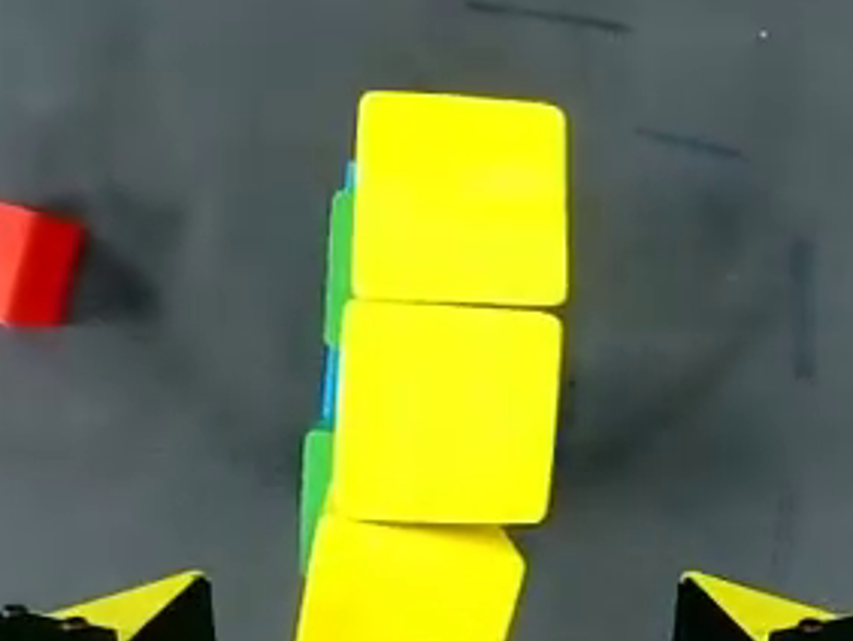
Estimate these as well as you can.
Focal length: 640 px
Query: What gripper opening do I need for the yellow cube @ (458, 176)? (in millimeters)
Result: A gripper closing on the yellow cube @ (458, 176) needs an opening of about 29 mm.
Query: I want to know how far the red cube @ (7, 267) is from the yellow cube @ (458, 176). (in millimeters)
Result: As the crow flies, the red cube @ (7, 267) to the yellow cube @ (458, 176) is 122 mm.
